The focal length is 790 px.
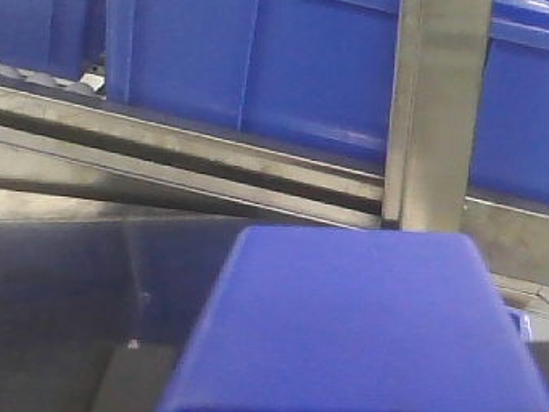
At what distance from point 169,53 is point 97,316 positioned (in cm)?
24.6

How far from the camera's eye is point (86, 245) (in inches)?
24.01

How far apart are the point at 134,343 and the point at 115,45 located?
11.08 inches

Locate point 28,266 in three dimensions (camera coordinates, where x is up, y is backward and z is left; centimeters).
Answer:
(-4.2, -58.6, 17.3)

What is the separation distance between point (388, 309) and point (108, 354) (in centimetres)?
3.6

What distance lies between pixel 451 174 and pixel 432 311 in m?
0.520

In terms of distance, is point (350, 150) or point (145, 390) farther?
point (350, 150)

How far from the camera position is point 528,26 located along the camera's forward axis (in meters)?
0.597

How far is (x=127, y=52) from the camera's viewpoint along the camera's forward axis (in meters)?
0.682

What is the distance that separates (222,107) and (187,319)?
22.3cm

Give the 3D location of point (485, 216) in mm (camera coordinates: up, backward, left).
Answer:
(-9, -661, -177)

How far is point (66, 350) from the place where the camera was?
505mm

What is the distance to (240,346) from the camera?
0.087m

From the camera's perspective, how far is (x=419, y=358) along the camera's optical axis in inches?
3.30

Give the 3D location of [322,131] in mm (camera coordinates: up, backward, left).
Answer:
(65, -688, -41)

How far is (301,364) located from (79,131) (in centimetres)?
63.8

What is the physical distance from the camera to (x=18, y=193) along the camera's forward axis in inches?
26.45

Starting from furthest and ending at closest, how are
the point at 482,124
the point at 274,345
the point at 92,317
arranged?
the point at 482,124 → the point at 92,317 → the point at 274,345

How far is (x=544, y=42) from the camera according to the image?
1.979ft

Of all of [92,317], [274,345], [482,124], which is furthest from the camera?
[482,124]

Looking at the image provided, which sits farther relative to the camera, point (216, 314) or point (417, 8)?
point (417, 8)

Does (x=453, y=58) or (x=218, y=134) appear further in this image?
(x=218, y=134)

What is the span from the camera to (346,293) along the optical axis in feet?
0.327
